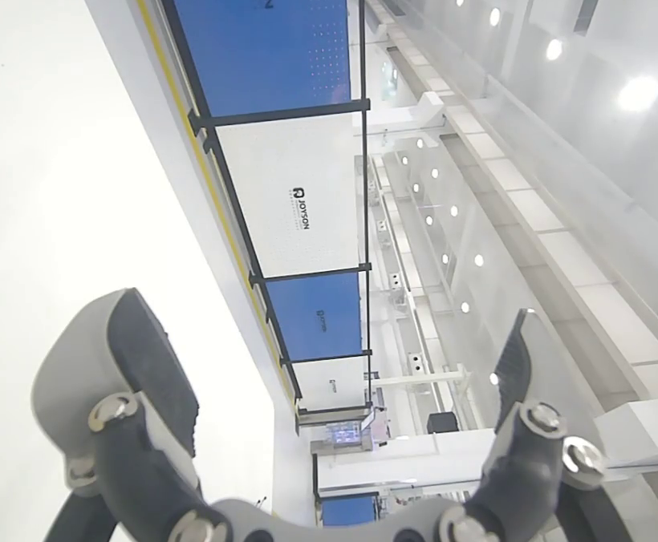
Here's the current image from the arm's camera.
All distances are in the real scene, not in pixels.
The estimated distance from pixel (452, 47) to pixel (435, 350) is 15.2ft.
The estimated distance from pixel (10, 231) to pixel (485, 94) is 19.3ft.
The estimated distance from pixel (161, 446) to pixel (637, 397) is 13.6ft.
Pixel (637, 397) lies at roughly 10.1ft from the camera.
Of the two, pixel (435, 350) and pixel (10, 231), the farther is pixel (435, 350).
The camera depth at pixel (485, 94) is 16.4ft.
